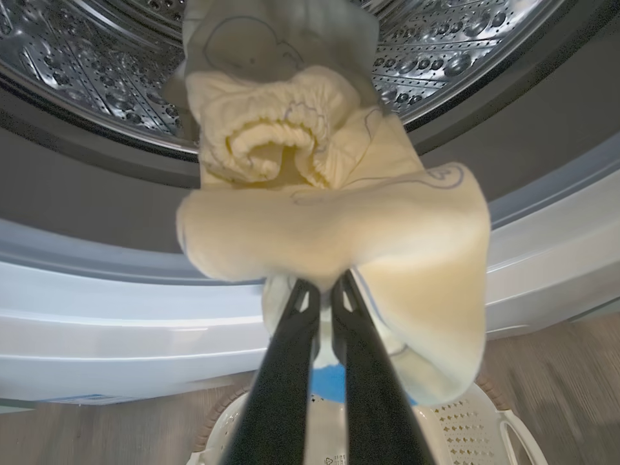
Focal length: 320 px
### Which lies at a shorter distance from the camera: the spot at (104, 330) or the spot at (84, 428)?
spot at (104, 330)

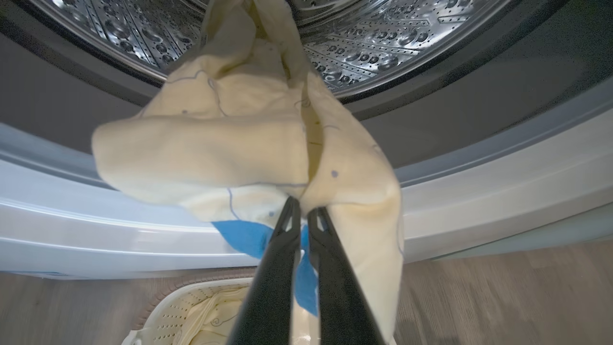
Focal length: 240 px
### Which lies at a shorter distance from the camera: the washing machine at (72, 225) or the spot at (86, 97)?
spot at (86, 97)

